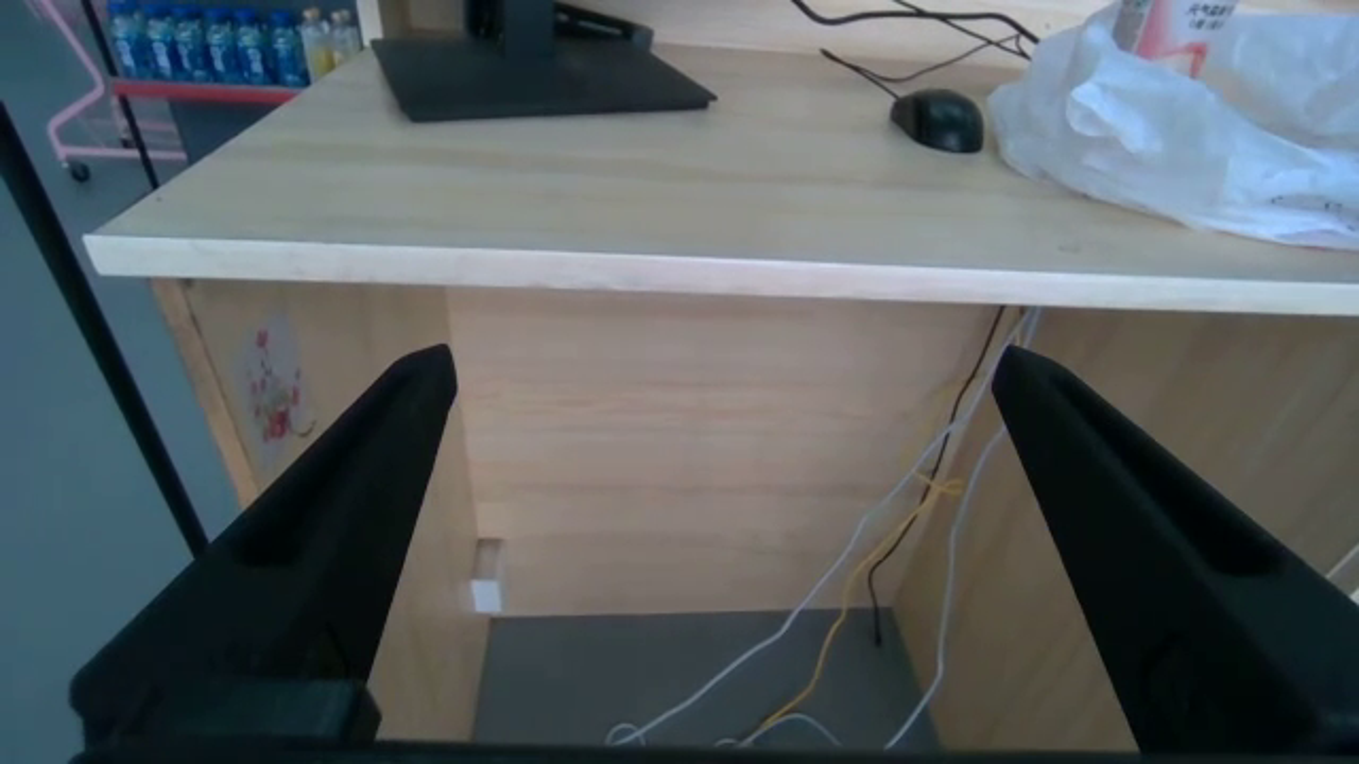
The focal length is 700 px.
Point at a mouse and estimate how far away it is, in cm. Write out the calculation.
Location: (941, 122)
Edges: (890, 122), (982, 122)
Span in pixels = 982 - 890 = 92 px
Actual span ~ 6.6 cm
Distance = focal length * actual span / span in pixels = 700 * 6.6 / 92 = 50.2 cm
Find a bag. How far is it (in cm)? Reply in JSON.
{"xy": [1192, 128], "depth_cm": 35.8}
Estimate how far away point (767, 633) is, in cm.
121.6
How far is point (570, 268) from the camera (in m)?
0.330
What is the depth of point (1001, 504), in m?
0.952
